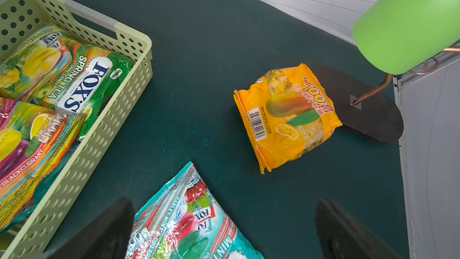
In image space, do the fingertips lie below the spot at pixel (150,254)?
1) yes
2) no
2
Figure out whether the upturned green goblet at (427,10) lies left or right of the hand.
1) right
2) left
1
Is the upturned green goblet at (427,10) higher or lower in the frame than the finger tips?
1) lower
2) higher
2
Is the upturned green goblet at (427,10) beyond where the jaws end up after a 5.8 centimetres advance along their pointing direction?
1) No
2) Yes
2
